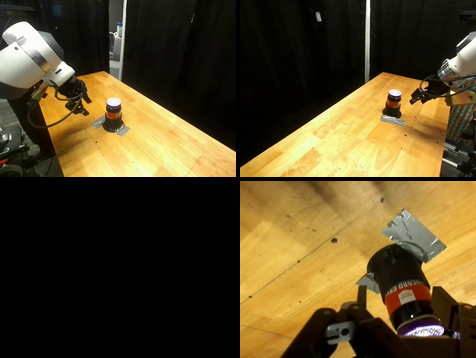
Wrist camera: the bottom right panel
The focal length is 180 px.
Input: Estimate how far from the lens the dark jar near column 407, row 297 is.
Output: 243 mm.
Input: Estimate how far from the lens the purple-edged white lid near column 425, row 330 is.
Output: 226 mm.
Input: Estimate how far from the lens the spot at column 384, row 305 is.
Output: 439 mm.
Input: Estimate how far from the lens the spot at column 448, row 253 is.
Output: 330 mm.
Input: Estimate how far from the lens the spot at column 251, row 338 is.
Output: 451 mm.
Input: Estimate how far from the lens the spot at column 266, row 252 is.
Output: 272 mm.
